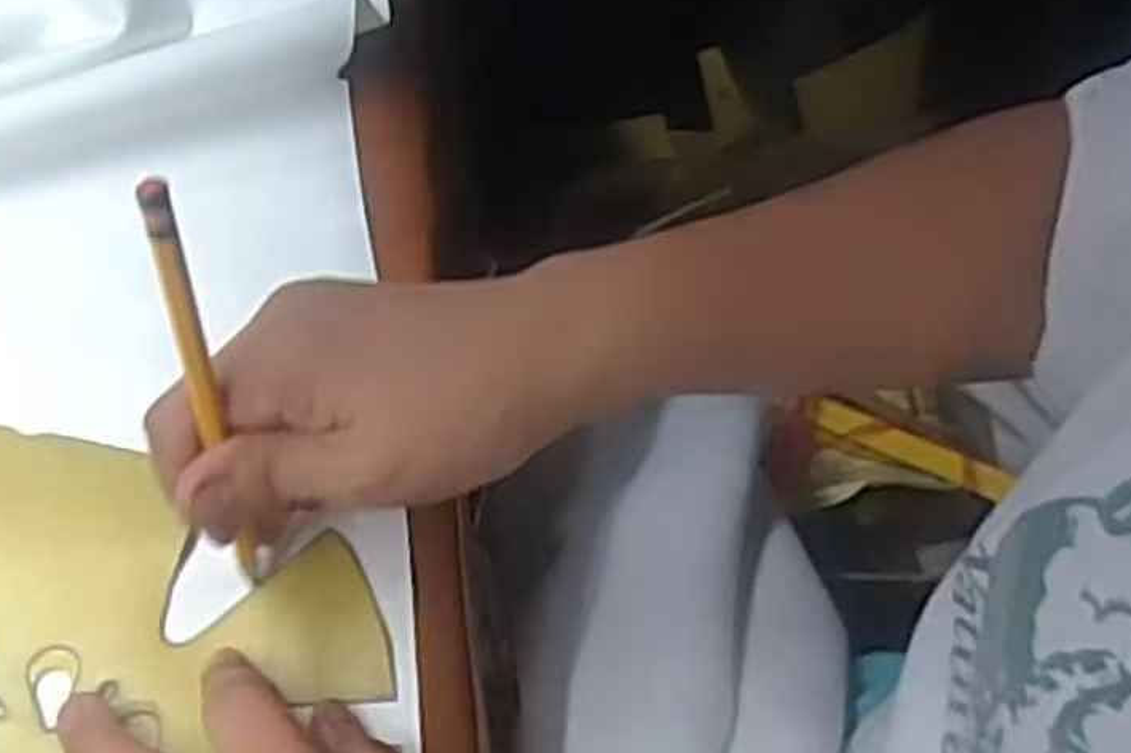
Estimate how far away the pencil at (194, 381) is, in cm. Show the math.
Opposite edges: (147, 178), (254, 582)
Physical size across the view ≈ 11.5 cm
Size in pixels = √((254 - 147)² + (582 - 178)²) = 418 px
Focal length ≈ 1230 px
Depth = focal length · physical size / size in pixels = 1230 · 11.5 / 418 = 33.8 cm
